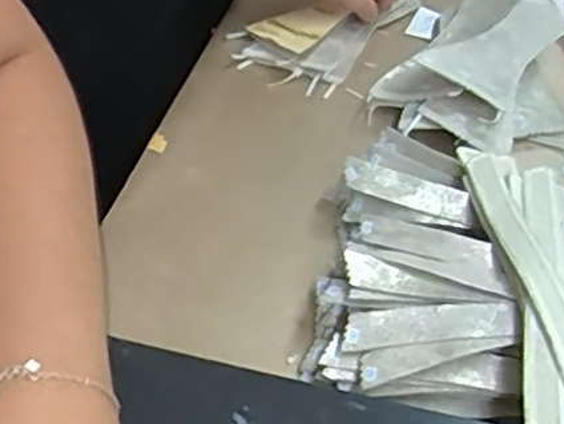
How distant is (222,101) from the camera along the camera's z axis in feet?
1.77

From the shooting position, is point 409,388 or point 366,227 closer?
point 409,388

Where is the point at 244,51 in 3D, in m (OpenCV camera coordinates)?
(-0.027, -0.117, 0.561)

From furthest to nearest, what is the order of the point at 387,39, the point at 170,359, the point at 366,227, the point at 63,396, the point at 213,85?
the point at 387,39 → the point at 213,85 → the point at 366,227 → the point at 170,359 → the point at 63,396

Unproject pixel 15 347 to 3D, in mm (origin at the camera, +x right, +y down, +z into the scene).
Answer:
(-85, 43, 248)

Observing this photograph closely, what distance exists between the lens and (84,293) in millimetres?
279

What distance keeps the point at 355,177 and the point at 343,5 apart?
0.642ft

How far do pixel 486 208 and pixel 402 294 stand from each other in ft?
0.27

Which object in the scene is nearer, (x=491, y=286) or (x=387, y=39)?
(x=491, y=286)

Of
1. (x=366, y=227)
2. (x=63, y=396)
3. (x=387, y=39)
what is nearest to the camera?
(x=63, y=396)

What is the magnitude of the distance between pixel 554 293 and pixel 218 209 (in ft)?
0.64

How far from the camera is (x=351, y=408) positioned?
0.35m

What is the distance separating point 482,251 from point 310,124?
0.17m

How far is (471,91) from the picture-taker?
498 millimetres

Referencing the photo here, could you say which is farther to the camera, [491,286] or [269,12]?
[269,12]

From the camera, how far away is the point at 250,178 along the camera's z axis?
1.575 ft

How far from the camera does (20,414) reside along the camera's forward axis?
234mm

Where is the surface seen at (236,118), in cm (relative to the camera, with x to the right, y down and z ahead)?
(-3.1, -6.4, 52.9)

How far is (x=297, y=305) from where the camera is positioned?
0.42 m

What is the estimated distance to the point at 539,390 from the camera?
34.3 cm

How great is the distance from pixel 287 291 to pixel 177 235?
0.07 metres

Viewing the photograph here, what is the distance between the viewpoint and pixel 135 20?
1.891 ft

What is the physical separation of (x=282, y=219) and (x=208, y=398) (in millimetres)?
138
